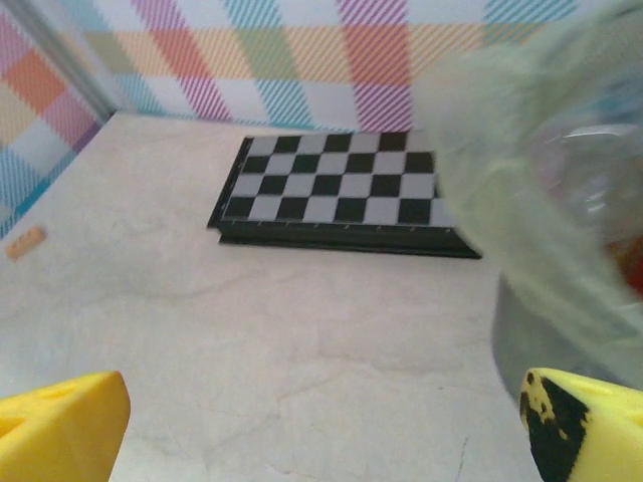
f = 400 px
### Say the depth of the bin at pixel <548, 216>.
Approx. 15.9 cm.

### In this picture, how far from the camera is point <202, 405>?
Approx. 45.0 cm.

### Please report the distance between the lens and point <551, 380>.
Approx. 8.2 cm.

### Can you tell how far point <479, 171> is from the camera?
Approx. 18.2 cm.

